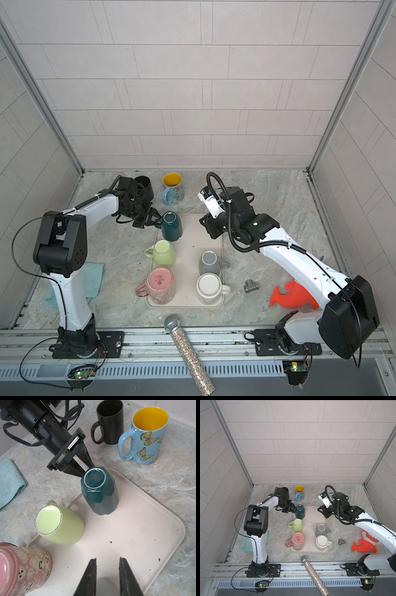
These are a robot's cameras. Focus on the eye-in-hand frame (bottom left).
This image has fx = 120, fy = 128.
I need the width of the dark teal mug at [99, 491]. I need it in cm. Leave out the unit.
7.5

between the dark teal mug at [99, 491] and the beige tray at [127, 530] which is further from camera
beige tray

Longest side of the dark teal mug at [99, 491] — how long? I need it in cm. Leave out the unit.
12.3

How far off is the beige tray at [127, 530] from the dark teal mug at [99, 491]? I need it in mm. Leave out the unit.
126

